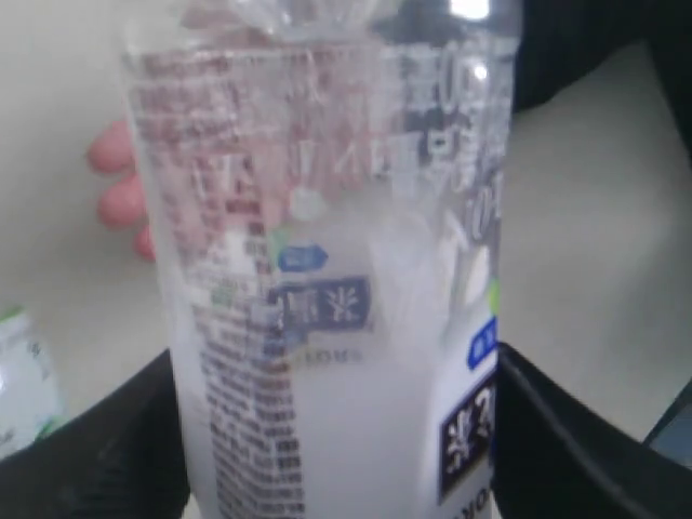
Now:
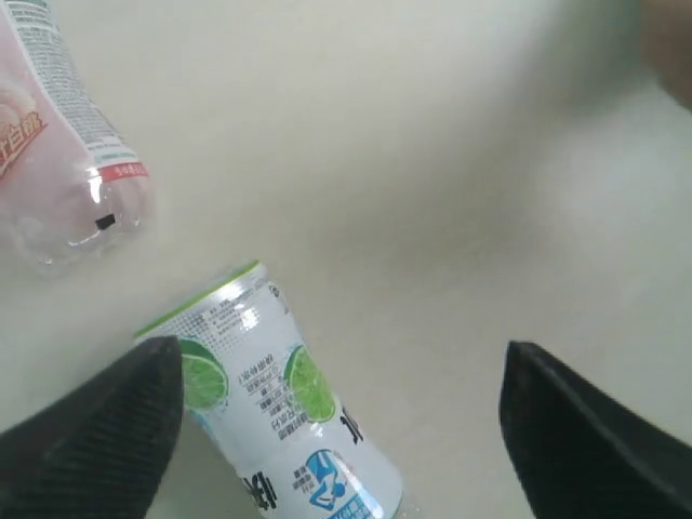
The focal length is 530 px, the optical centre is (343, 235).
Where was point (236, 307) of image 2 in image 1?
out of view
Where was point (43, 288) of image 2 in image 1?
out of view
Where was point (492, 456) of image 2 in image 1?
out of view
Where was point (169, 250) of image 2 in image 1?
out of view
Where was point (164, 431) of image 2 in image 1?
on the gripper
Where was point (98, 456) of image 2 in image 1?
on the gripper
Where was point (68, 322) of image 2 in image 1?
out of view
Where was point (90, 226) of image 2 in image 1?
out of view
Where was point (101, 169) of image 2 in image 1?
out of view
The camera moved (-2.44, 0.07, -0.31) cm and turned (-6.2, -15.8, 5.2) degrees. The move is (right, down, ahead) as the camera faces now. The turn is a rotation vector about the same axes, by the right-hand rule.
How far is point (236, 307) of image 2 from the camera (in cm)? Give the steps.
Same point in image 1: out of view, so can't triangulate
Estimated depth ≈ 23.6 cm
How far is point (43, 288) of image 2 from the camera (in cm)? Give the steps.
Same point in image 1: out of view, so can't triangulate
Estimated depth ≈ 27.8 cm
